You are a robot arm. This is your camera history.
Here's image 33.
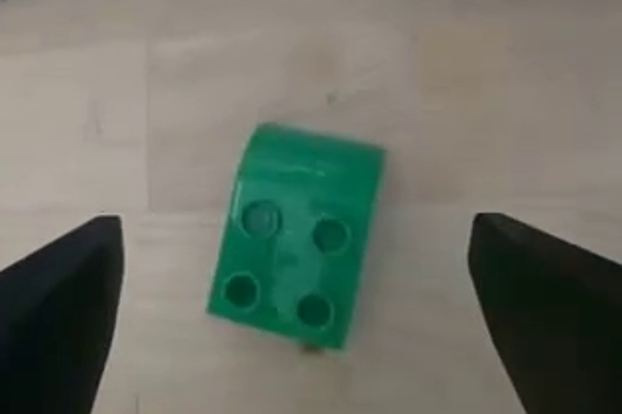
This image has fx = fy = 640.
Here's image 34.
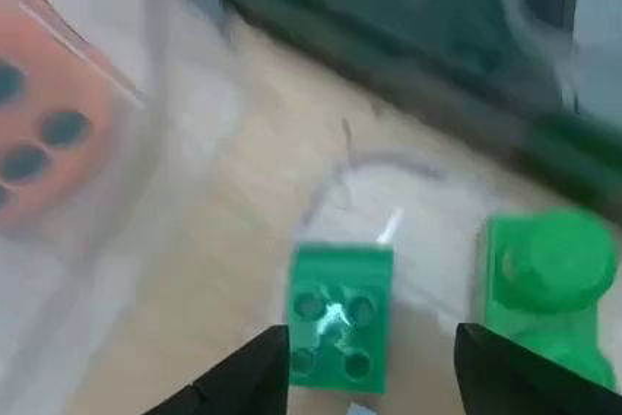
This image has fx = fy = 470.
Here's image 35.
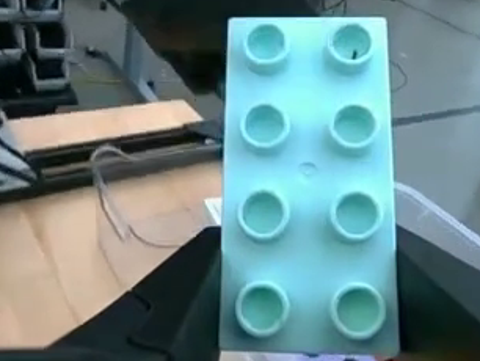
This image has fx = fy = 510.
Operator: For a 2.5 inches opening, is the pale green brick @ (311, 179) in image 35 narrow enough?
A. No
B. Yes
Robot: B. Yes
